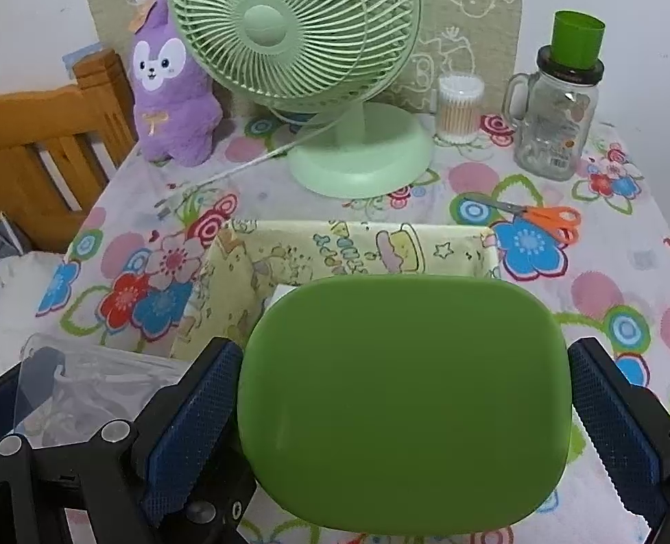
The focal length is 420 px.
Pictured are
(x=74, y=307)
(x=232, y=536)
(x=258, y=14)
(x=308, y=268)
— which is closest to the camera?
(x=232, y=536)

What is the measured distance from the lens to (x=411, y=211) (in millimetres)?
420

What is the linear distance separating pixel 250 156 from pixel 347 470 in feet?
1.546

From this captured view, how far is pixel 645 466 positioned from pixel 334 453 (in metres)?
0.072

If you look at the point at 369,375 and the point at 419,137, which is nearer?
the point at 369,375

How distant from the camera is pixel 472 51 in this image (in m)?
0.454

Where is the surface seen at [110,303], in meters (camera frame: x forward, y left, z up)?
(0.397, 0.237, -0.038)

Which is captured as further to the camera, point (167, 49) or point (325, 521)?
point (167, 49)

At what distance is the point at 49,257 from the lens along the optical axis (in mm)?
556

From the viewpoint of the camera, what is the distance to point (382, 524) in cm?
9.6

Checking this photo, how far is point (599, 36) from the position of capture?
0.285 meters

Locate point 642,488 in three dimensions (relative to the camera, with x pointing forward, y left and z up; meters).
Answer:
(0.060, -0.058, -0.046)

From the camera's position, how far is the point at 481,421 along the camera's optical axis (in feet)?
0.317

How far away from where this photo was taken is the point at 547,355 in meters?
0.100

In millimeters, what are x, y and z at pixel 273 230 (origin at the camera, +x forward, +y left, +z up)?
(298, 44, 29)

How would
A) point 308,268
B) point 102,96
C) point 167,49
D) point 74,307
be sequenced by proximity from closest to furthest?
point 308,268, point 74,307, point 167,49, point 102,96

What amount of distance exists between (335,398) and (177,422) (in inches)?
1.59

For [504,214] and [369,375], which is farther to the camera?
[504,214]

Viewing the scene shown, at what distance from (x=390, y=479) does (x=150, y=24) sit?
1.793 ft

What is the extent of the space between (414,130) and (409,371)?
419mm

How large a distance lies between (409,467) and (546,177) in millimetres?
423

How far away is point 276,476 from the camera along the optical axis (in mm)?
102

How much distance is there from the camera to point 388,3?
0.799 ft
